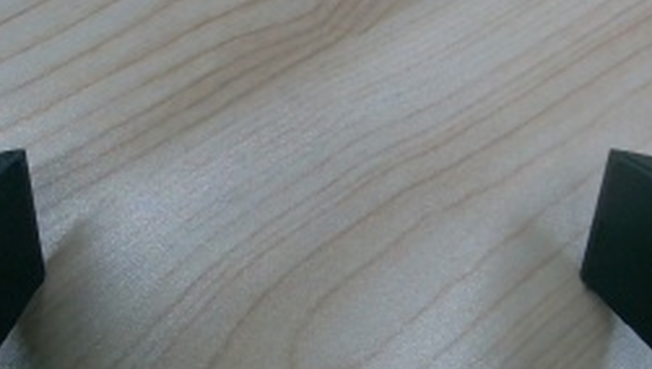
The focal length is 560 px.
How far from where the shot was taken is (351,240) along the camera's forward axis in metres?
0.13

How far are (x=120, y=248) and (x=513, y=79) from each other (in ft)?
0.35

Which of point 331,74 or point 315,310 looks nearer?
point 315,310

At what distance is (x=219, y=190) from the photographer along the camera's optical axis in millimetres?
130

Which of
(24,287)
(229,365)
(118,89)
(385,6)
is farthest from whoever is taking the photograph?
(385,6)

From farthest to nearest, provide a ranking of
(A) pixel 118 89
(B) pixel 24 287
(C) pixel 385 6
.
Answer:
(C) pixel 385 6 → (A) pixel 118 89 → (B) pixel 24 287

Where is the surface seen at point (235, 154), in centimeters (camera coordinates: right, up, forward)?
(-2.2, 0.7, 13.4)

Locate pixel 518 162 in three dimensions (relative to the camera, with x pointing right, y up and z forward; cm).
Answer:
(4.6, 0.5, 14.2)

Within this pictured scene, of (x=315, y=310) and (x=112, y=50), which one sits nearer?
(x=315, y=310)

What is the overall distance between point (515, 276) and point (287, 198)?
54 millimetres

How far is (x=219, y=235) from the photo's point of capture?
0.13 metres

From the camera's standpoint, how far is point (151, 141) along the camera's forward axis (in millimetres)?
133

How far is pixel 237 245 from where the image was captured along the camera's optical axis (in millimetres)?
125

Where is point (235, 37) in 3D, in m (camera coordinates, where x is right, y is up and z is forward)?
(-0.025, 0.039, 0.148)

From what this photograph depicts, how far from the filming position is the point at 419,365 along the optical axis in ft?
0.39

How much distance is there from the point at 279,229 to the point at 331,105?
3.6 cm

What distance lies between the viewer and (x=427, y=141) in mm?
142

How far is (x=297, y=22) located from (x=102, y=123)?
0.193 ft

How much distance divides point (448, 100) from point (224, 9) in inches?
2.55

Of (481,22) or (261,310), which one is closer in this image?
(261,310)

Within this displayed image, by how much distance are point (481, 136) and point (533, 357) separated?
0.172ft

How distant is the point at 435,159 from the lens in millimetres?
140

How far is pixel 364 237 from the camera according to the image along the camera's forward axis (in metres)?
0.13
